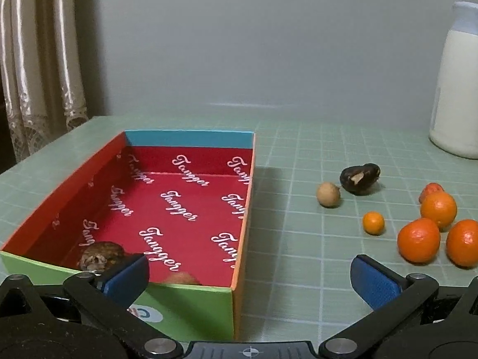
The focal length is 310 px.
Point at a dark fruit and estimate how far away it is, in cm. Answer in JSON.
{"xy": [357, 179], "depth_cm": 32.9}
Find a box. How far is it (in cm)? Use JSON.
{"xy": [169, 196], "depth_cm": 33.4}
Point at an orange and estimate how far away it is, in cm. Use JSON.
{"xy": [419, 239], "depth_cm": 22.3}
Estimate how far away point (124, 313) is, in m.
0.072
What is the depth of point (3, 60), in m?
0.498
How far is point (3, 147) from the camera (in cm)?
61.6
